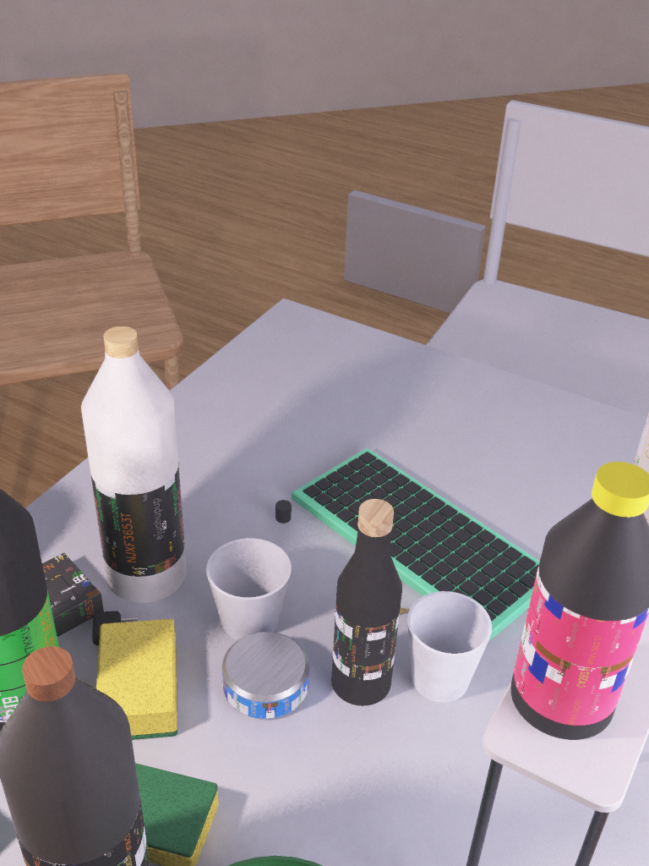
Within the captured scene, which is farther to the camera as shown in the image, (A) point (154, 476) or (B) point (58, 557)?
(B) point (58, 557)

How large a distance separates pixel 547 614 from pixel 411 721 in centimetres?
43.0

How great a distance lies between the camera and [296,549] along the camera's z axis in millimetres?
1137

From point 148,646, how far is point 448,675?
291 mm

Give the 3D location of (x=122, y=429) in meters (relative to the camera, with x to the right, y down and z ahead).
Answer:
(-0.188, -0.004, 0.922)

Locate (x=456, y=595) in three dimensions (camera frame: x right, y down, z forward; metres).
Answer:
(0.130, 0.160, 0.975)

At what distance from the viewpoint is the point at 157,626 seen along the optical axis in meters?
0.988

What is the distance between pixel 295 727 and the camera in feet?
3.112

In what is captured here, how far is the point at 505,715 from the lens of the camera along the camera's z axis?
0.626 metres

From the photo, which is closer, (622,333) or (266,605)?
(266,605)

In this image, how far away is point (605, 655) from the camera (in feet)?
1.851

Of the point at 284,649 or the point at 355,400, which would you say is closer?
the point at 284,649

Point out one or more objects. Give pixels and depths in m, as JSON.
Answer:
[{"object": "cup", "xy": [446, 633], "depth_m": 1.001}, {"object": "can", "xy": [265, 675], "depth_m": 0.953}]

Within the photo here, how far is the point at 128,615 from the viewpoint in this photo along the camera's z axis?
3.450 ft

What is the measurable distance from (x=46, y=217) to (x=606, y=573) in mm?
1808

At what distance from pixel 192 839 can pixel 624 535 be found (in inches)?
19.20

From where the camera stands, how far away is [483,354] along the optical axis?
1.933 m

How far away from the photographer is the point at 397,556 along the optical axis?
111.4cm
